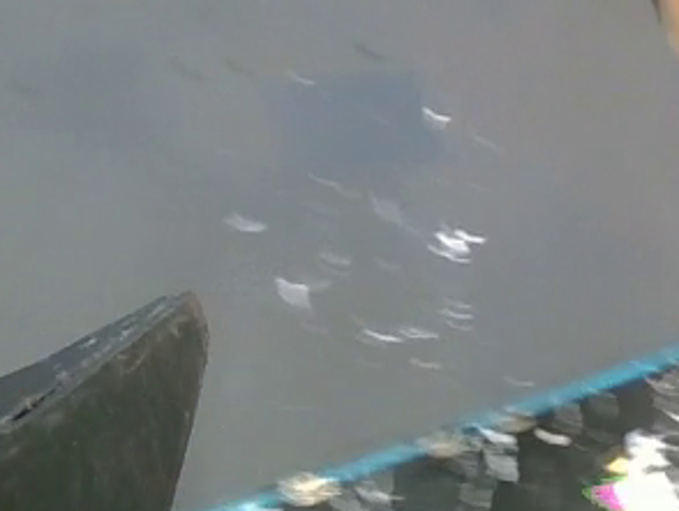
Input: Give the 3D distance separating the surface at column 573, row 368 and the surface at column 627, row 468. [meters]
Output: ~0.077 meters
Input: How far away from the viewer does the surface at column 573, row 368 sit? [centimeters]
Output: ~41.2 centimeters
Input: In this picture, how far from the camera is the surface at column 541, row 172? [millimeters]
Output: ~449 millimeters
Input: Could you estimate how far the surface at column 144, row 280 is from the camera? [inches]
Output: ~14.7 inches
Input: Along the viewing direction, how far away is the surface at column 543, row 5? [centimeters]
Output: ~49.4 centimeters
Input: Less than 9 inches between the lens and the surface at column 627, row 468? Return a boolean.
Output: False
